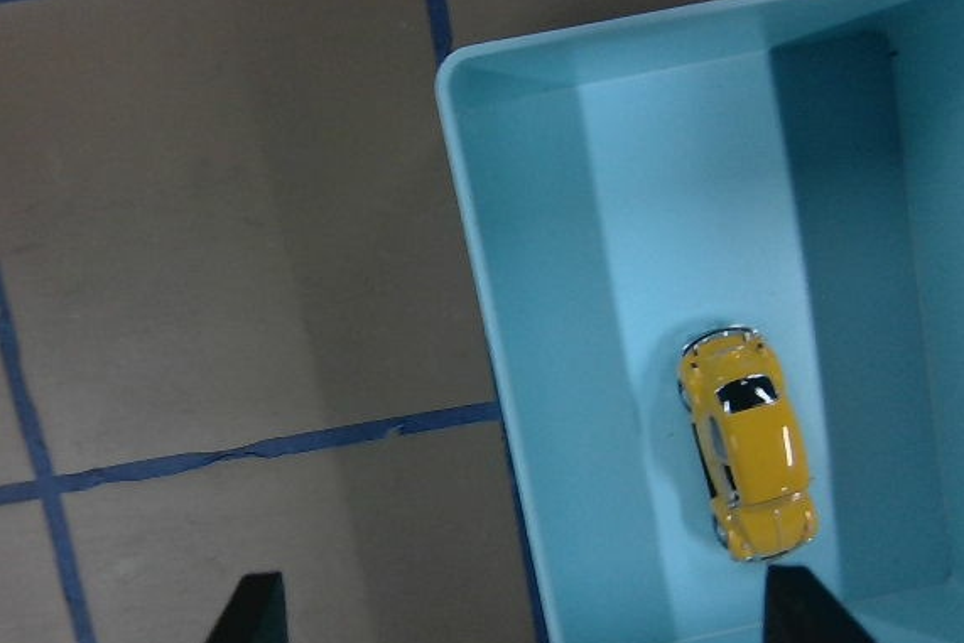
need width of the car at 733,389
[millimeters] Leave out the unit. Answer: 47
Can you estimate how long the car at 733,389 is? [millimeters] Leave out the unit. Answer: 111
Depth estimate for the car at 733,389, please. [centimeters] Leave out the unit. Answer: 36.7
